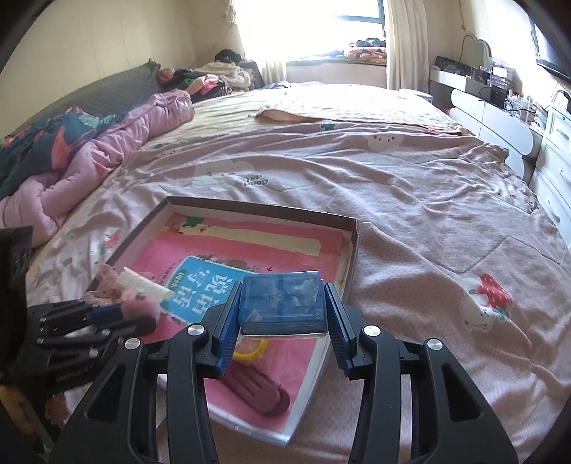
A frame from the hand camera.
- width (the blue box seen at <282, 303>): 4.1 cm.
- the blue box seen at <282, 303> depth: 9.9 cm.
